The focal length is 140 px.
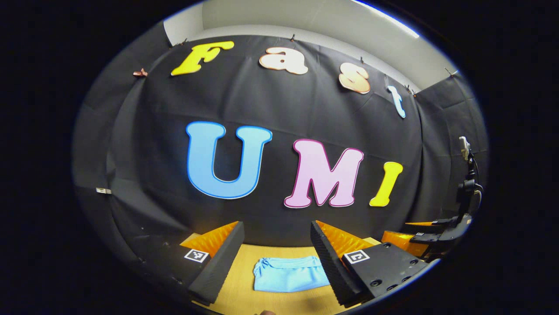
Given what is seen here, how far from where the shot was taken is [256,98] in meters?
0.51

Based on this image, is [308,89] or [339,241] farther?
[308,89]

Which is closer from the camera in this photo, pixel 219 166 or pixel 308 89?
pixel 219 166

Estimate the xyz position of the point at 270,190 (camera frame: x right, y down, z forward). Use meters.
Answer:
(-0.045, 0.123, 0.509)

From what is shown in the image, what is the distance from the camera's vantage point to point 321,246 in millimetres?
93

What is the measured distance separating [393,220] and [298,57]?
127.6 centimetres

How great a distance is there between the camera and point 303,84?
1.820 feet

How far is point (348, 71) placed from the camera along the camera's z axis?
0.60 meters

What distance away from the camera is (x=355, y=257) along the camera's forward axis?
2.10 inches

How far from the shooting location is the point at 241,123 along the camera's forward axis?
1.603 ft

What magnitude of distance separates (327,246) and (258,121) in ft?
1.63

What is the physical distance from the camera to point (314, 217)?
0.55m

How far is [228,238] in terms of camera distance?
9.5 cm

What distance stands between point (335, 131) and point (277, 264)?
70.2 centimetres

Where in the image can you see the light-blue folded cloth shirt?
[289, 274]

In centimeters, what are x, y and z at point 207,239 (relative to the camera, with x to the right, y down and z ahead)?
(-6.1, 7.3, 8.7)

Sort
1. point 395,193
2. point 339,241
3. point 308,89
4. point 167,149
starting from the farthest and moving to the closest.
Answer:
point 395,193, point 308,89, point 167,149, point 339,241

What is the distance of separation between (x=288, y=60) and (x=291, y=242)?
40.22 inches
